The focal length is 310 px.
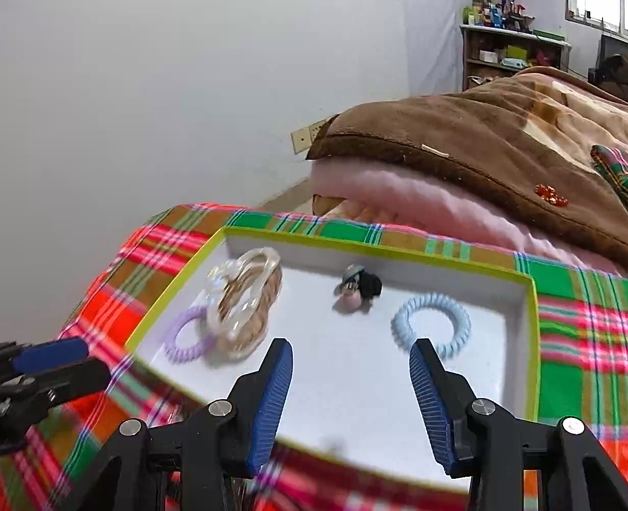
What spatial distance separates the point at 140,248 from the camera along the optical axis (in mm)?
361

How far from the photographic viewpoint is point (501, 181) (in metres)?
0.35

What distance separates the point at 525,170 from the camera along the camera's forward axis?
38.1 centimetres

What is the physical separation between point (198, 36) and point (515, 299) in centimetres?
100.5

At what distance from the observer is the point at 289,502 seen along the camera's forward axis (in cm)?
14.1

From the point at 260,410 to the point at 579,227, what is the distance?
400 millimetres

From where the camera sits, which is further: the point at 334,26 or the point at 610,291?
the point at 334,26

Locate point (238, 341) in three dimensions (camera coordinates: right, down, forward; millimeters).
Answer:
(-54, 60, 213)

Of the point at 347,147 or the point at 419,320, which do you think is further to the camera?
the point at 347,147

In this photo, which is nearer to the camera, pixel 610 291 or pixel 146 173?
pixel 610 291

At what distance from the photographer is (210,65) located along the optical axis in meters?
0.80

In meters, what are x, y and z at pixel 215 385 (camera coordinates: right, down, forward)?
(-0.074, 0.093, 0.208)

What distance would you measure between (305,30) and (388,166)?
90.5 centimetres

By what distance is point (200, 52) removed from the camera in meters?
0.76

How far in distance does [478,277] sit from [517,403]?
0.10 metres

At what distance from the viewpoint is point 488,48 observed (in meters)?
1.58

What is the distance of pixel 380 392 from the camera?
18.2 cm

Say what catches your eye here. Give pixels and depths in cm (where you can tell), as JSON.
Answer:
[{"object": "brown blanket", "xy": [504, 145], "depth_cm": 39.9}, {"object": "light blue coil hair tie", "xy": [430, 323]}, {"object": "small dark hair ornament", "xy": [360, 286], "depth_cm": 23.2}, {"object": "purple coil hair tie", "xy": [186, 334]}, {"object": "small orange ornament", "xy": [550, 195], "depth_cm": 34.3}]
